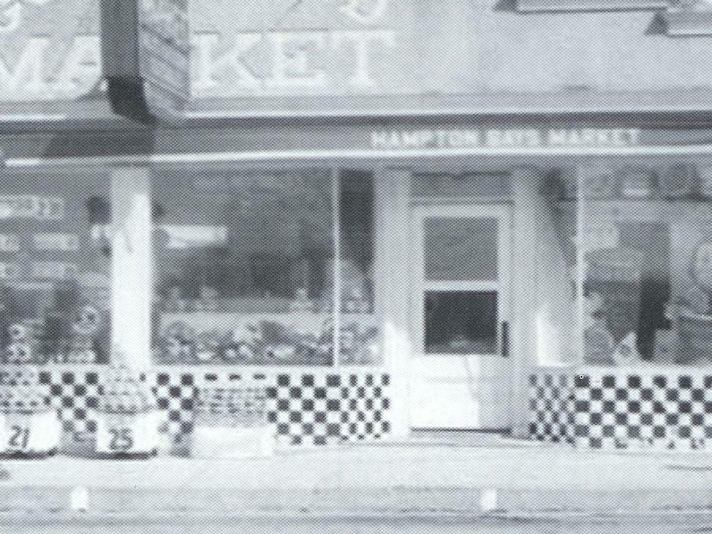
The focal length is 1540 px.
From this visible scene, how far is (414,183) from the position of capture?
17015 millimetres

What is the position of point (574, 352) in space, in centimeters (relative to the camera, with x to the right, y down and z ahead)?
(229, 90, 1643)

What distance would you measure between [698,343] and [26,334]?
23.2ft

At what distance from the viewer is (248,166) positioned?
53.0 feet

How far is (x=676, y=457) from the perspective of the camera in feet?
50.6

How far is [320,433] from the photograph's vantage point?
16433 millimetres

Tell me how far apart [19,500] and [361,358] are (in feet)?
15.3

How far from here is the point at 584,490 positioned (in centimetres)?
1303

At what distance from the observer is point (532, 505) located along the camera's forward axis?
12924 mm

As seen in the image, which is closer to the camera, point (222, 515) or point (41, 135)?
point (222, 515)

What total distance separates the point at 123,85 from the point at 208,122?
165 centimetres

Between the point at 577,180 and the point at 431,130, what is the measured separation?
1.74m

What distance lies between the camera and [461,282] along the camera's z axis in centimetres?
1700

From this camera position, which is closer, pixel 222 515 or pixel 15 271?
pixel 222 515

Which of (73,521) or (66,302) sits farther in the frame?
(66,302)

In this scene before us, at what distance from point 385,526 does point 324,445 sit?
4.54 m

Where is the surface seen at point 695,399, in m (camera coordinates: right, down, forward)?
(3.46, 1.35, 16.11)

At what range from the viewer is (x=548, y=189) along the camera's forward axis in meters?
16.9

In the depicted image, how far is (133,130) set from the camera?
16.0m

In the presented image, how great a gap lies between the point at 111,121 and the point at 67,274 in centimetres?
176

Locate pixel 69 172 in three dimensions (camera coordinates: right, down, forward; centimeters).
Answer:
(-306, -101, 1627)
